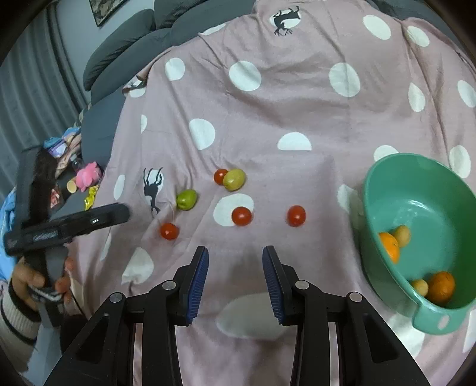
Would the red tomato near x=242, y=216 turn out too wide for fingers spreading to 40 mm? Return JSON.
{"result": false}
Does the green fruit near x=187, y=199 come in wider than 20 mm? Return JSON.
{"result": true}
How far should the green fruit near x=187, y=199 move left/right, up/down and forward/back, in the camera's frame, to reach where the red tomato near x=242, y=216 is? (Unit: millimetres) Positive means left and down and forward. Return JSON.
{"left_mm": -95, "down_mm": 26, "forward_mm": -62}
